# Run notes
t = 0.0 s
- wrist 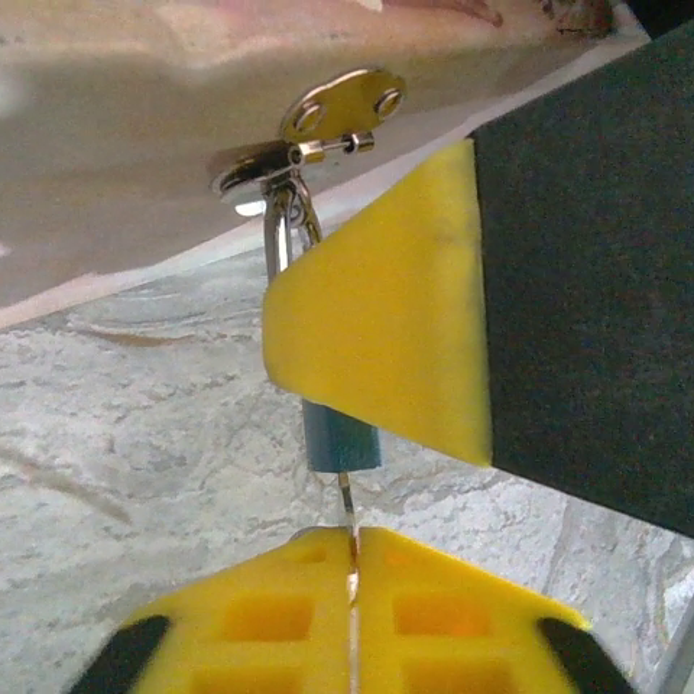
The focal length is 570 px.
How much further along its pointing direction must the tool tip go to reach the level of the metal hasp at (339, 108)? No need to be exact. 14 millimeters from the fingertips.
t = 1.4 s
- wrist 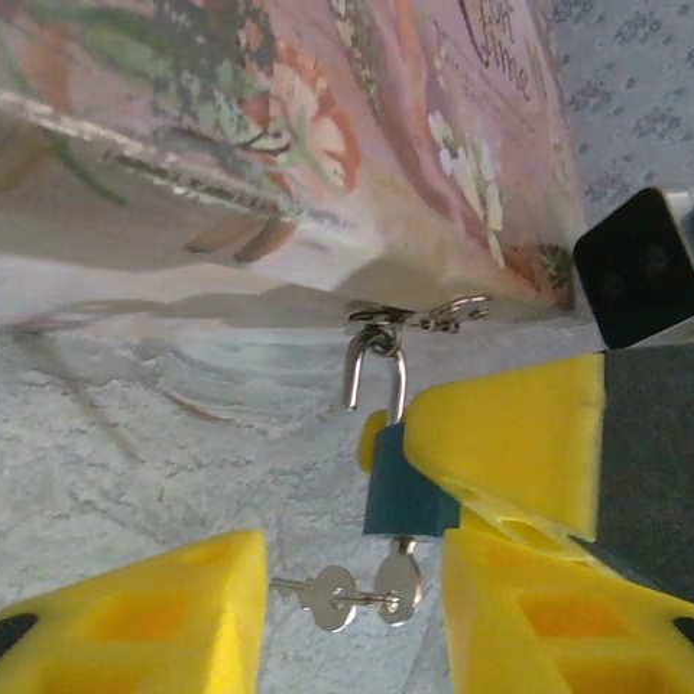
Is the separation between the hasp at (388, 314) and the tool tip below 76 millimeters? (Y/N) Y
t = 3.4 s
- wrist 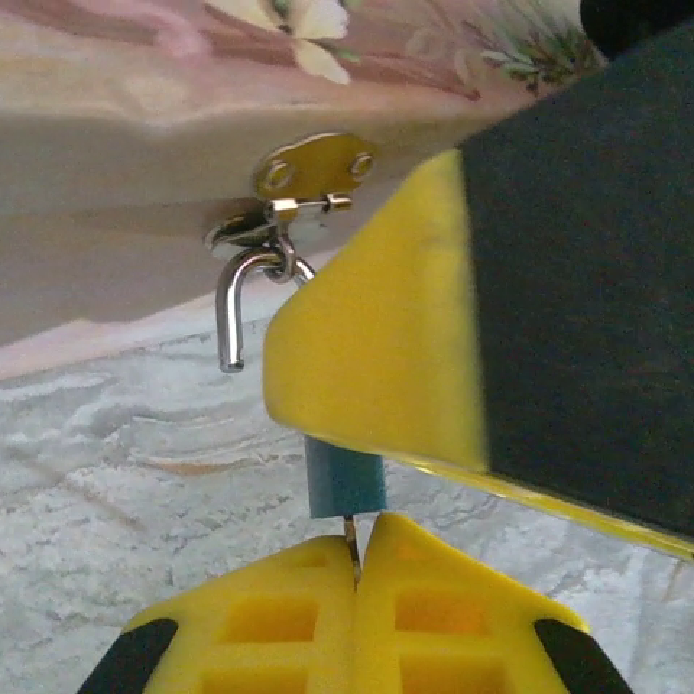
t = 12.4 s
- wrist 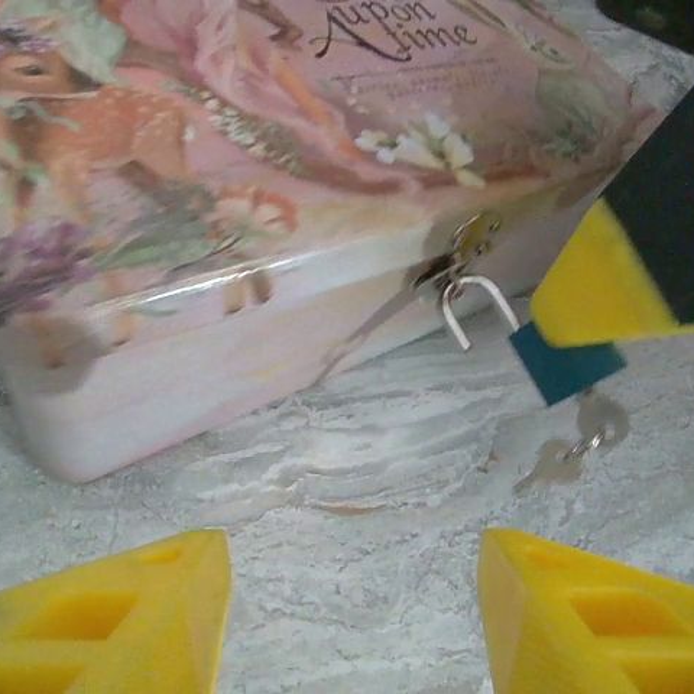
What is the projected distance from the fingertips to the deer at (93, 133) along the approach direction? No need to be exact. About 62 millimeters.
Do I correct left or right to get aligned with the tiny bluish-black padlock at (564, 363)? Right, I think.
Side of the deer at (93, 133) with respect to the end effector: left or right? Left for the deer at (93, 133).
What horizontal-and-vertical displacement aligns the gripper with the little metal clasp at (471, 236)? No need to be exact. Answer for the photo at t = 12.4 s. Move the gripper 35 millimeters right and 30 millimeters up.
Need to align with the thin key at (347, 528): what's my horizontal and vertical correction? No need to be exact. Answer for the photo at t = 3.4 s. Move 1 millimeter left and 10 millimeters up to align with the thin key at (347, 528).
